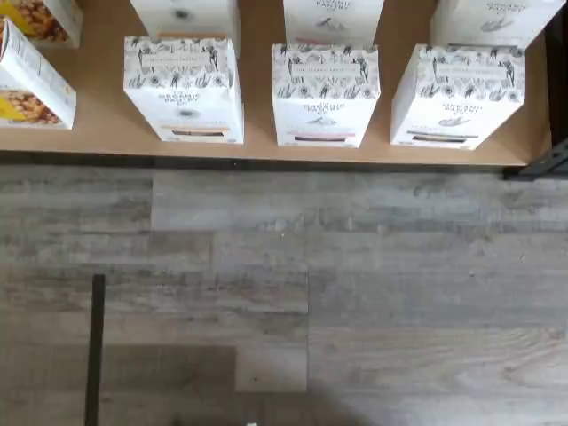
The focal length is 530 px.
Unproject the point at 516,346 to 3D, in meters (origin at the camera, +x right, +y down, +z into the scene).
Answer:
(0.331, 0.182, 0.793)

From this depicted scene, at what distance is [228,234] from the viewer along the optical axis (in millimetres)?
828

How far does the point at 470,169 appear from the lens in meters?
0.835

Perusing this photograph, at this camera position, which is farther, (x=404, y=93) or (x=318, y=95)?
(x=404, y=93)

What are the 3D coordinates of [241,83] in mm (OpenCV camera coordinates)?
(-74, -206, 794)

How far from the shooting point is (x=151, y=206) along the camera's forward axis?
836mm

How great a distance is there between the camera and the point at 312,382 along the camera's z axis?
2.574 ft

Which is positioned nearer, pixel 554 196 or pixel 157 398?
pixel 157 398

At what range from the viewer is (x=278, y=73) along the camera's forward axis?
0.604 meters

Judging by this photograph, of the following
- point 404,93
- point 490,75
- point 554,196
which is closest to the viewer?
point 490,75

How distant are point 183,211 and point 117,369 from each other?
0.252m

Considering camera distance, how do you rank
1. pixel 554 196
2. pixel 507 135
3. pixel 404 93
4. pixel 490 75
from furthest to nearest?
pixel 554 196
pixel 507 135
pixel 404 93
pixel 490 75

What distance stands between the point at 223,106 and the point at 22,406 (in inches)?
20.86

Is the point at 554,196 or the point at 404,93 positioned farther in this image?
the point at 554,196

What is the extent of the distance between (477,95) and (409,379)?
0.416 m

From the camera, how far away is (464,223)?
82.8cm

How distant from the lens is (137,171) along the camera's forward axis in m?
0.845

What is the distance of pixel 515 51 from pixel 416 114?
12.5 cm

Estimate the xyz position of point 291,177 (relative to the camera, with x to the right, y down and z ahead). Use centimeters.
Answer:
(0.0, -7.3, 84.5)

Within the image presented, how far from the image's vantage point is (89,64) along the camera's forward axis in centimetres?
80.0

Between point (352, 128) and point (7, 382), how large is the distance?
618mm

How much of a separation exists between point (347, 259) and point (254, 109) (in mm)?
265

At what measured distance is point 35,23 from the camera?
743 millimetres
